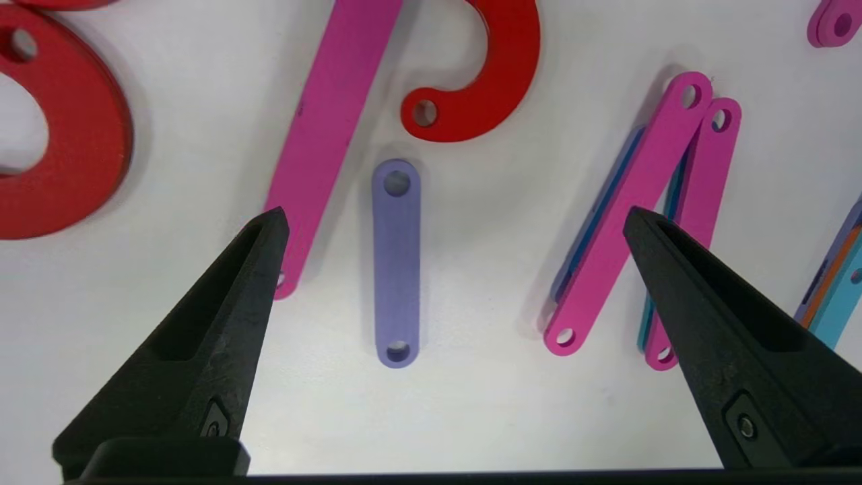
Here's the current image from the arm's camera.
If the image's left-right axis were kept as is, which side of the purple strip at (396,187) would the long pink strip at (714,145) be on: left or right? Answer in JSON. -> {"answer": "right"}
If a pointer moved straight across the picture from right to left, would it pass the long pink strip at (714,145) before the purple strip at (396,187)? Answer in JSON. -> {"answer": "yes"}
